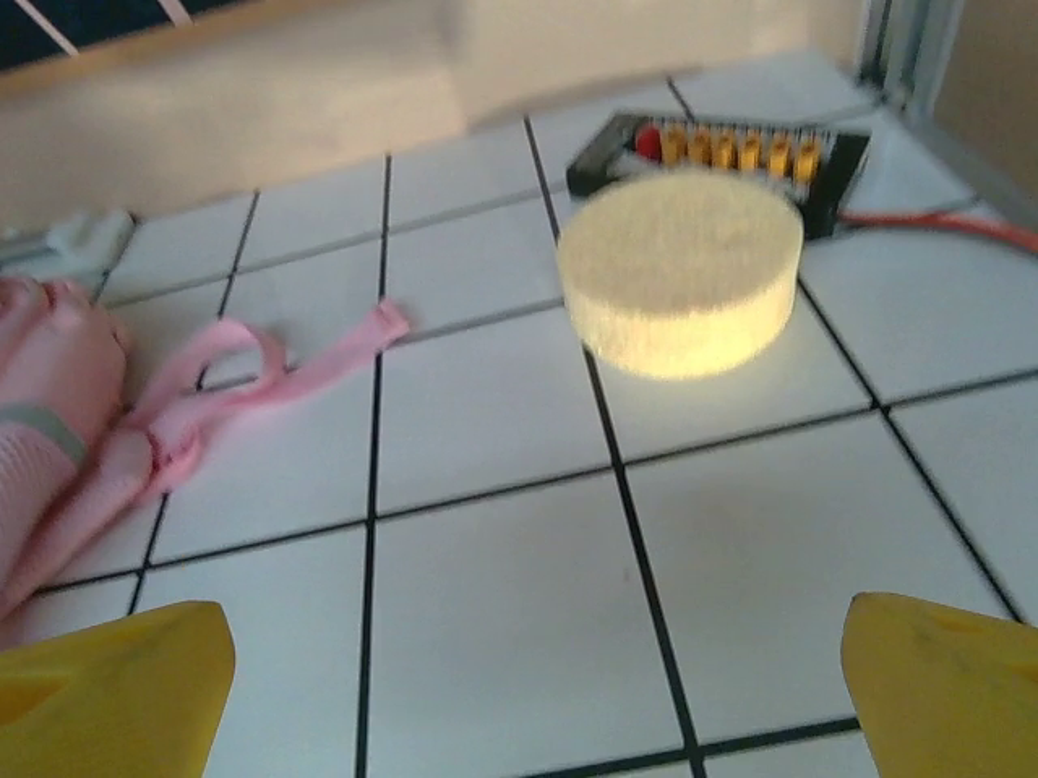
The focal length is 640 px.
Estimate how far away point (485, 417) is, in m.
0.278
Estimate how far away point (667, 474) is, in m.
0.240
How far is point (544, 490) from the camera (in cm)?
24.8
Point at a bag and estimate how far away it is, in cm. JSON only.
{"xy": [81, 461], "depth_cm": 26.7}
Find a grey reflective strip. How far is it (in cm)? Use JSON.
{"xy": [34, 417], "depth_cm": 24.9}
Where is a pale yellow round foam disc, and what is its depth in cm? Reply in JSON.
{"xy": [678, 263], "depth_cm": 26.2}
